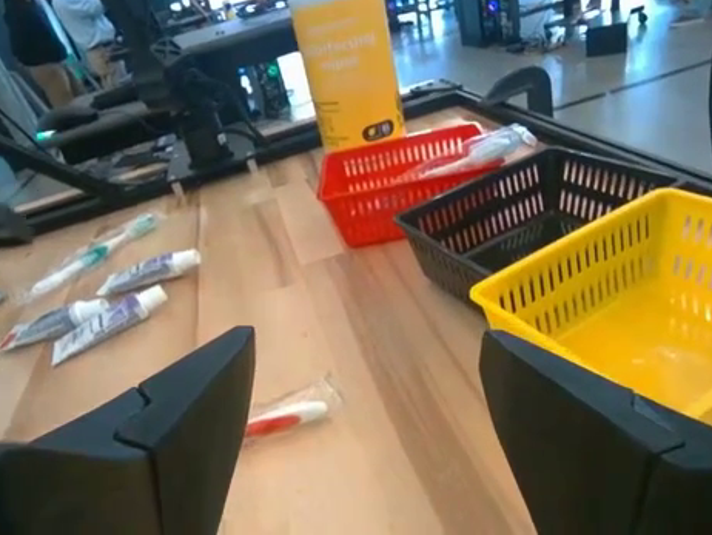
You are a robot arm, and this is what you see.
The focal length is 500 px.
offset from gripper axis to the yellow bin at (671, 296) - 7.5 inches to the right and 2.7 inches down
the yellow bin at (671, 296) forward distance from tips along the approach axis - 6.9 inches
